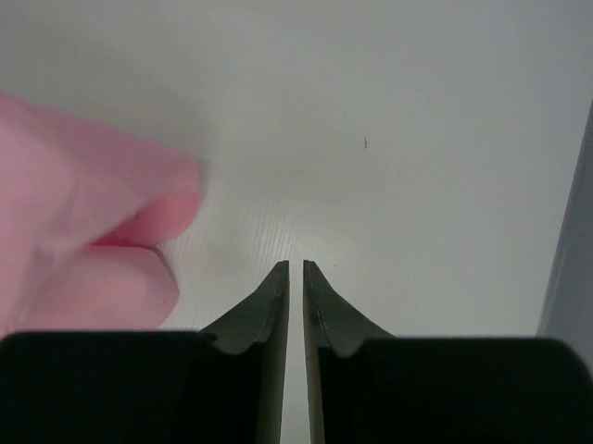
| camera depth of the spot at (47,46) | 35 cm. |
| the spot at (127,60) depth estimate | 36 cm. |
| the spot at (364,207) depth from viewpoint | 42 cm. |
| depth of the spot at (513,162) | 46 cm. |
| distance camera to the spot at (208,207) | 38 cm. |
